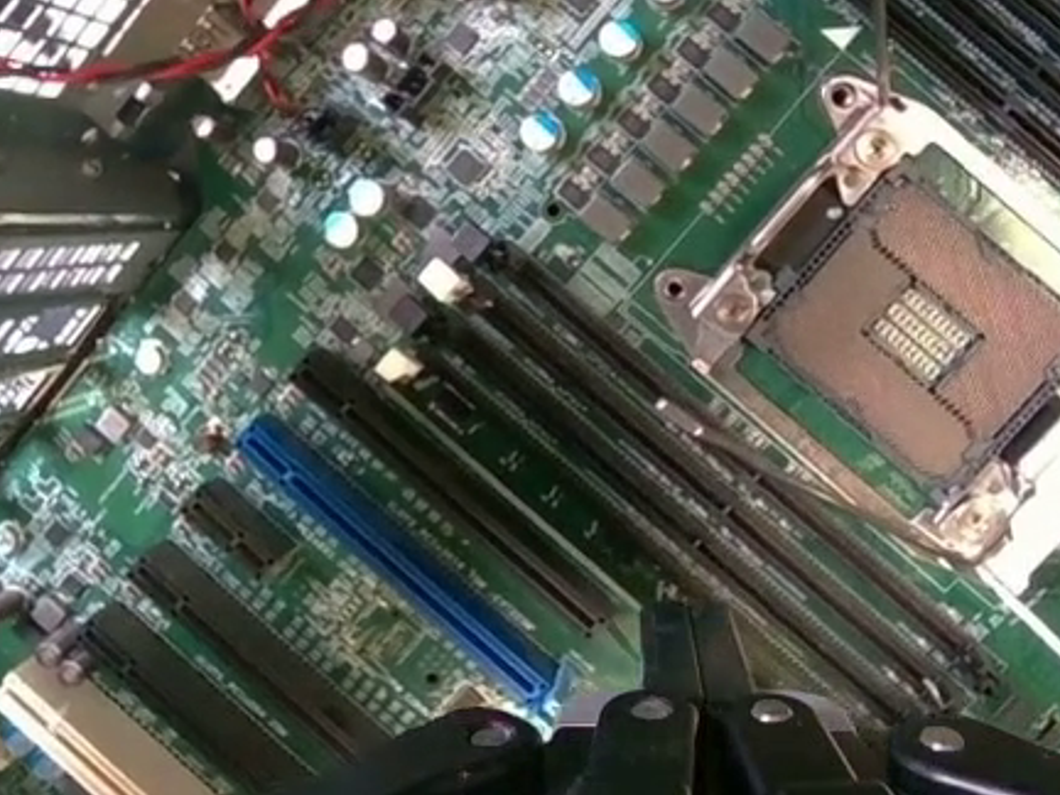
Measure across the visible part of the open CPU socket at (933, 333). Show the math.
True span ≈ 6.8 cm
Edge pixels: (852, 428), (1054, 194)
Span in pixels = sqrt((1054 - 852)^2 + (428 - 194)^2) = 309 px
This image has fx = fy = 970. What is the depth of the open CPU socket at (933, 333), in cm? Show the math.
Depth = focal length * true span / span in pixels = 970 * 6.8 / 309 = 21.3 cm
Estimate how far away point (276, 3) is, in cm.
20.7
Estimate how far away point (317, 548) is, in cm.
22.9
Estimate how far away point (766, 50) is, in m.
0.207
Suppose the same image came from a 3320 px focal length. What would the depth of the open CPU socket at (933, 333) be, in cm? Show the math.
Depth = focal length * true span / span in pixels = 3320 * 6.8 / 309 = 73.1 cm
